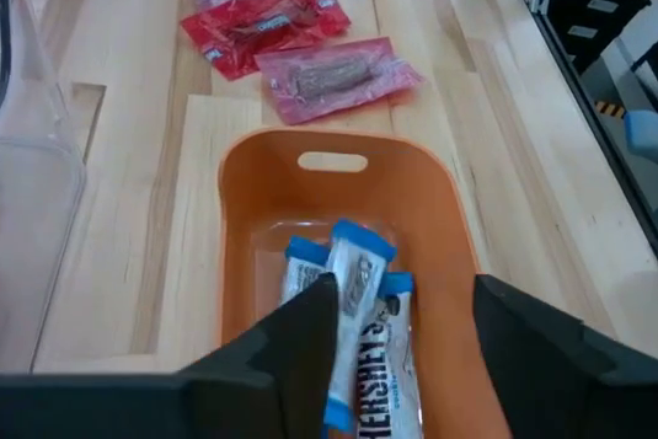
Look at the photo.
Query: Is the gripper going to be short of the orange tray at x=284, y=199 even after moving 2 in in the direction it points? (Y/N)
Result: Y
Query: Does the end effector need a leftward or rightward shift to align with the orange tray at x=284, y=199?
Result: left
